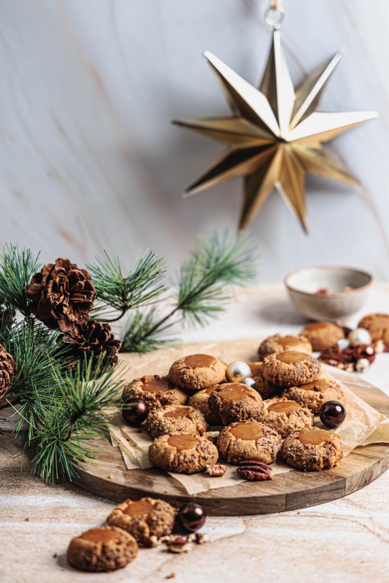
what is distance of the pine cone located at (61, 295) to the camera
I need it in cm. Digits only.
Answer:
65.5
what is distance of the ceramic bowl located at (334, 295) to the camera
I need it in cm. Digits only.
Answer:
88.2
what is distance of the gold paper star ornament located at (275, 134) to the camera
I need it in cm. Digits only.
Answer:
90.8
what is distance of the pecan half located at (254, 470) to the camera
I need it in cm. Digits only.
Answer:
61.2
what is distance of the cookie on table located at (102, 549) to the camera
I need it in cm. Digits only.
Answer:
55.2
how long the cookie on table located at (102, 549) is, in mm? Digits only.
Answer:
46
